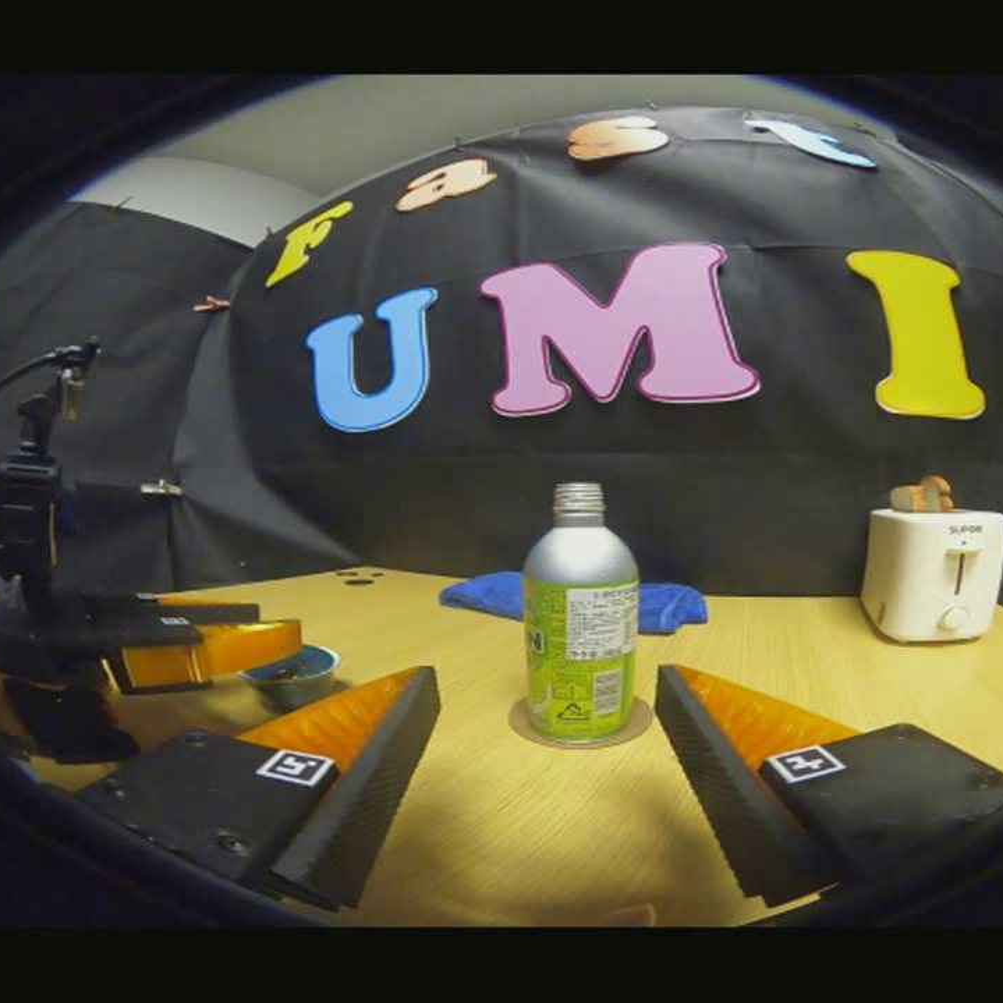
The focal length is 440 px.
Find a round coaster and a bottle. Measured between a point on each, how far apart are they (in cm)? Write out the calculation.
Round coaster: at (637, 726), depth ~ 26.0 cm
Bottle: at (581, 580), depth ~ 22.6 cm
Difference in the image plane ~ 12.9 cm
Depth difference = 26.0 - 22.6 = 3.4 cm
Straight-line distance = sqrt(difference in the image plane**2 + depth difference**2) = sqrt(12.9**2 + 3.4**2) = 13.3 cm
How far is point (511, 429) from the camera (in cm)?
63.0
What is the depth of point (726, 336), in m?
0.490
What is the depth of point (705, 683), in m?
0.129
